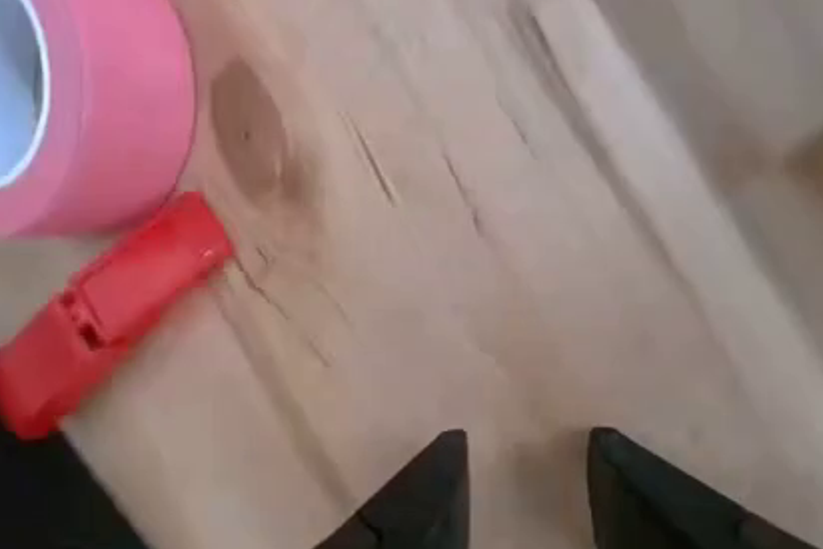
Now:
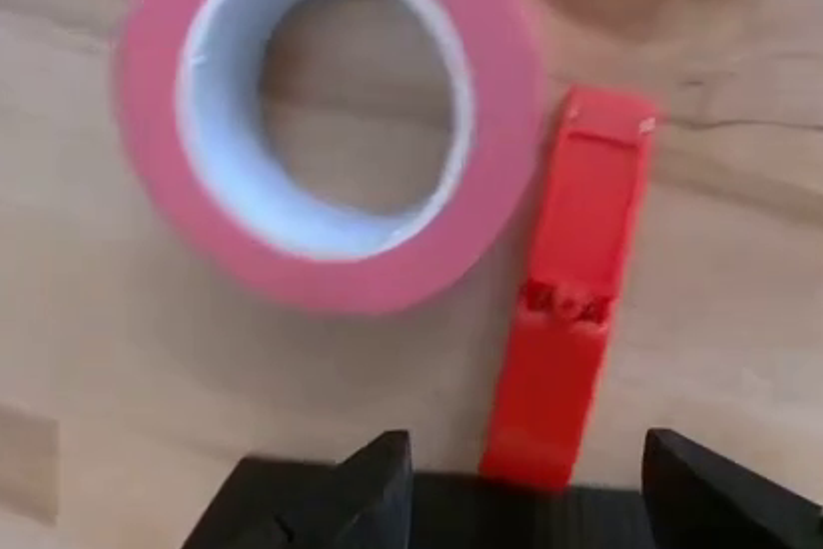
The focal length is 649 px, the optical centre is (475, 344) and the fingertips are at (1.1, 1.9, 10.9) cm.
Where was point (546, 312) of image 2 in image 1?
[65, 311]
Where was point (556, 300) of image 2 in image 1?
[71, 308]
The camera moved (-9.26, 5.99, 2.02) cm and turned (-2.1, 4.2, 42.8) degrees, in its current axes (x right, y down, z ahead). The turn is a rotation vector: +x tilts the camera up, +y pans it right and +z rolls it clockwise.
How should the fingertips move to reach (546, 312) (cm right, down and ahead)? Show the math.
In image 1: (65, 311)
Lens distortion: small
Corrected for the turn = (65, 311) rotated by (2.1, -4.2, -42.8) degrees = (86, 604)
Parallax in x = 86 - 546 = -460 px
Pixels from centre = 86 - 475 = -389 px
Depth = (focal length * move right - pixels from centre * move ahead) / parallax = (649 * (-9.26) - (-389) * 2.02) / (-460) = (-6009.74 - (-785.78)) / (-460) = -5223.96 / (-460) = 11.4 cm
Right of the camera = (x - centre x) * depth / focal length = (546 - 475) * 11.4 / 649 = 1.2 cm
Down from the camera = (y - centre y) * depth / focal length = (312 - 344) * 11.4 / 649 = -0.6 cm
Offset = (right, down, depth) - fingertips = (1.2, -0.6, 11.4) - (1.1, 1.9, 10.9) = (0.1, -2.5, 0.5) cm
If I closed now, would that point be between the fingertips? no
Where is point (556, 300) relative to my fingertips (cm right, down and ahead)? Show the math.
In image 1: (71, 308)
Lens distortion: small
Corrected for the turn = (71, 308) rotated by (2.1, -4.2, -42.8) degrees = (88, 598)
Parallax in x = 88 - 556 = -468 px
Pixels from centre = 88 - 475 = -387 px
Depth = (focal length * move right - pixels from centre * move ahead) / parallax = (649 * (-9.26) - (-387) * 2.02) / (-468) = (-6009.74 - (-781.74)) / (-468) = -5228 / (-468) = 11.2 cm
Right of the camera = (x - centre x) * depth / focal length = (556 - 475) * 11.2 / 649 = 1.4 cm
Down from the camera = (y - centre y) * depth / focal length = (300 - 344) * 11.2 / 649 = -0.8 cm
Offset = (right, down, depth) - fingertips = (1.4, -0.8, 11.2) - (1.1, 1.9, 10.9) = (0.3, -2.7, 0.3) cm
If I closed now, would that point be between the fingertips? no
